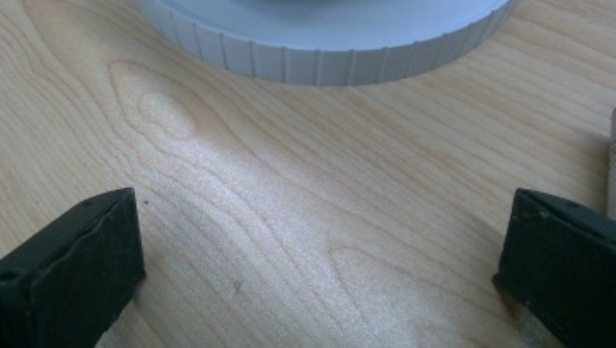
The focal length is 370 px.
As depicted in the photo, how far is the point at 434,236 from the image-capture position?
0.332ft

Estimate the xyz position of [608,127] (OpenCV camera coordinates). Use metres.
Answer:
(0.093, -0.015, 0.120)

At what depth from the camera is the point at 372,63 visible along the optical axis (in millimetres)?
117

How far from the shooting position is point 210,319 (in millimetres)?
88

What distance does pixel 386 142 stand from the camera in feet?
0.375

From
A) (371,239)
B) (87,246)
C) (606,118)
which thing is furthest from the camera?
(606,118)

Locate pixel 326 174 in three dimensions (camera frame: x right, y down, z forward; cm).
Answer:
(0.5, 0.0, 10.8)

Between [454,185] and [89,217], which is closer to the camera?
[89,217]

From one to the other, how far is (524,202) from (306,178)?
0.176 feet

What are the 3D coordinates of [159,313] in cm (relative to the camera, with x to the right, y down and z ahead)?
(-3.6, 3.4, 8.8)

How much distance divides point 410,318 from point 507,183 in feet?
0.162

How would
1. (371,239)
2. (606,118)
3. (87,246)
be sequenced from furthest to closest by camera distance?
(606,118) > (371,239) > (87,246)

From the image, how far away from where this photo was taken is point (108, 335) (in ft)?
0.280

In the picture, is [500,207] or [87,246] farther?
[500,207]

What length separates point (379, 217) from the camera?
10.3 cm

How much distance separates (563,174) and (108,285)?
0.122 metres

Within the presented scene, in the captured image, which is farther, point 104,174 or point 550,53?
point 550,53

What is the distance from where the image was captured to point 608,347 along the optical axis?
6.4 centimetres

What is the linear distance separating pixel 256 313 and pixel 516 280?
5.9cm

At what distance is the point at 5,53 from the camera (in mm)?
125

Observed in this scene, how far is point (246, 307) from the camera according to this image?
90 mm

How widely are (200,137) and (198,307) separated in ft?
0.165

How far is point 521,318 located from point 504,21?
10.6 centimetres
